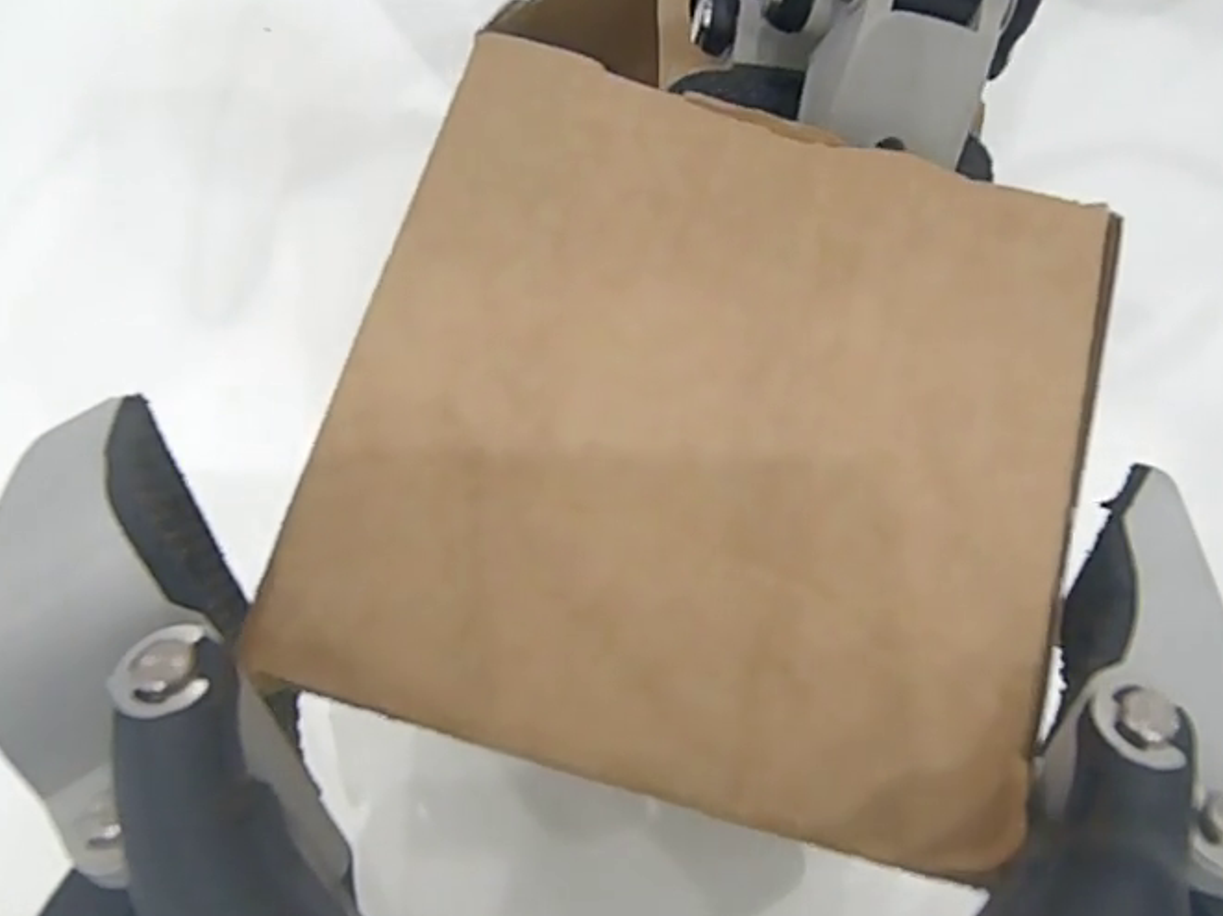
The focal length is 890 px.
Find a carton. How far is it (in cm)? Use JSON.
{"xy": [722, 476], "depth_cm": 10.2}
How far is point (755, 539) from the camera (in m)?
0.100
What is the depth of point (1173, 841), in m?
0.071
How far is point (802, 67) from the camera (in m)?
0.137
